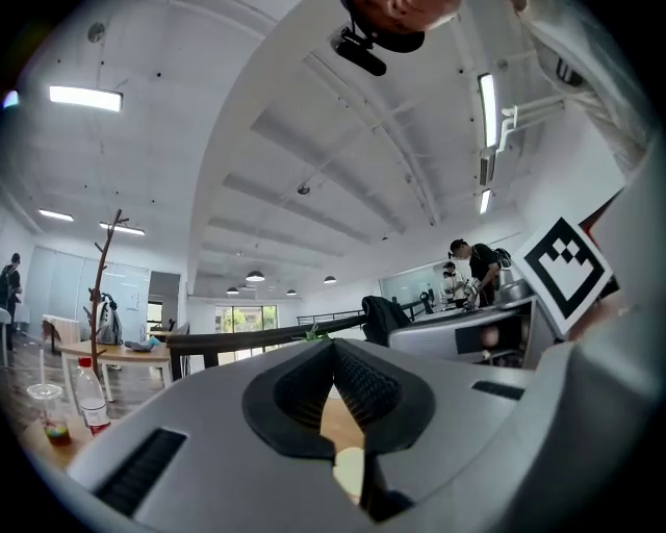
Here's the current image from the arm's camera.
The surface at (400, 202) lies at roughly 381 centimeters from the camera.
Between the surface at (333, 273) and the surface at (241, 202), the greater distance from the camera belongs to the surface at (333, 273).
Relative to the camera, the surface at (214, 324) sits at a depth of 485 centimeters.
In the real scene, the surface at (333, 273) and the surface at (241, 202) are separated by 436 centimeters, point to point.
